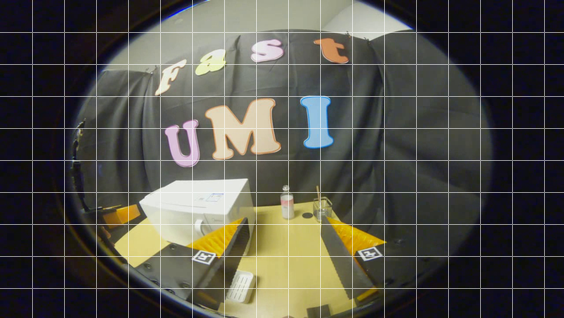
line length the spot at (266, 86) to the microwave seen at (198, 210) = 26.5 in
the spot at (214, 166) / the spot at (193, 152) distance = 6.5 in
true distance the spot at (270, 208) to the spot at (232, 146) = 17.5 in
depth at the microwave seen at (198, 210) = 13.5 in
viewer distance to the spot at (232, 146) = 26.8 in
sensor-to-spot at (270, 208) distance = 30.1 in
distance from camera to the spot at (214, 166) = 27.7 in
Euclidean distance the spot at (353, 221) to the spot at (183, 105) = 54.1 in
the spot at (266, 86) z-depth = 23.9 in
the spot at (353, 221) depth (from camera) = 31.3 in
